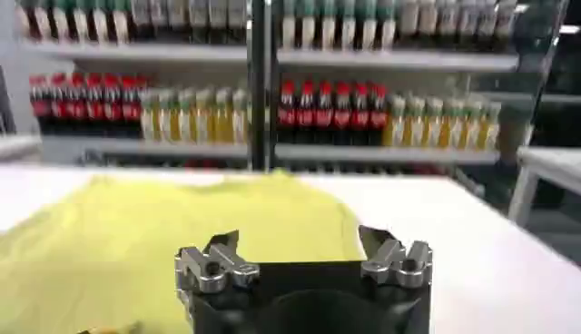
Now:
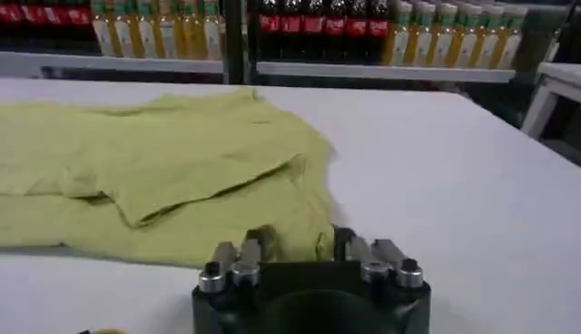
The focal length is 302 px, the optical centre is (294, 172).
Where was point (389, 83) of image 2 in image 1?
[391, 162]
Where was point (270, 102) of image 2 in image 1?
[298, 186]
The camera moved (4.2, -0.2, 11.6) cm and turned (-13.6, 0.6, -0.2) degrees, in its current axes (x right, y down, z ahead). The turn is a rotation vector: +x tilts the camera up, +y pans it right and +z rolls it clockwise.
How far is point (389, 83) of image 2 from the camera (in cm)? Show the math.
Match in image 1: (391, 162)
Lens distortion: small
With the camera's turn undone = (391, 162) rotated by (13.6, -0.6, 0.2) degrees = (391, 89)
Parallax in y = 89 − 83 = 6 px, too small to triangulate
Estimated depth ≈ 124.3 cm
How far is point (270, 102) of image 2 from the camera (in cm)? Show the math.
Match in image 1: (298, 186)
Lens distortion: small
With the camera's turn undone = (298, 186) rotated by (13.6, -0.6, 0.2) degrees = (295, 114)
Parallax in x = 295 − 270 = 25 px
Pixels from centre = 295 − 294 = 1 px
Depth = (focal length × move right − pixels from centre × move ahead) / parallax = (302 × 4.2 − 1 × 11.6) / 25 = (1268.4 − 11.6) / 25 = 1256.8 / 25 = 50.3 cm
